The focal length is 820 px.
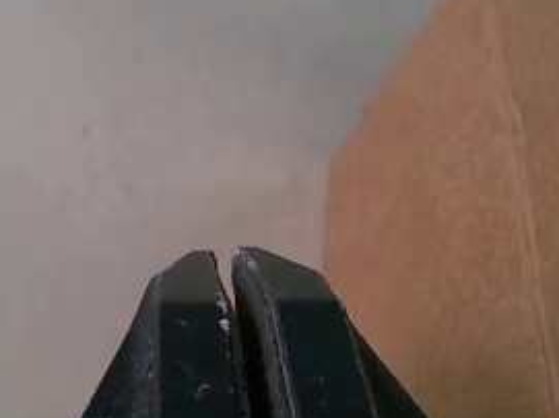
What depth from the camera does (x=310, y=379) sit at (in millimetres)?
68

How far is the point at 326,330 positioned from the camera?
0.073m

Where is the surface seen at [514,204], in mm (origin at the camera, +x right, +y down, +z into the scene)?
(29, -1, 105)

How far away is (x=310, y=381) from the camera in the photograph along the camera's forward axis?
67 millimetres

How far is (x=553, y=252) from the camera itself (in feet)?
0.309

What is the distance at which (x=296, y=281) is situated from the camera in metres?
0.081

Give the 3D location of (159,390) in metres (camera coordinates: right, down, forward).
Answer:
(-0.010, 0.015, 0.065)

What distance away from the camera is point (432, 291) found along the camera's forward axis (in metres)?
0.119

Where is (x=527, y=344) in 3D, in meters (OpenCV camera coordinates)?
(0.026, 0.015, 0.092)

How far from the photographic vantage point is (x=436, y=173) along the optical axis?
13.1 centimetres

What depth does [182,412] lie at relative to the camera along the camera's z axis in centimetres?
6.3

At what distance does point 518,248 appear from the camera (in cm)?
10.1
